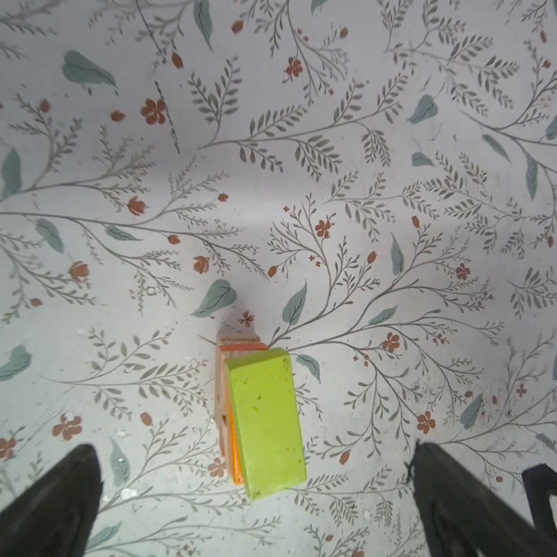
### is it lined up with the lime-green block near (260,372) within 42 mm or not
yes

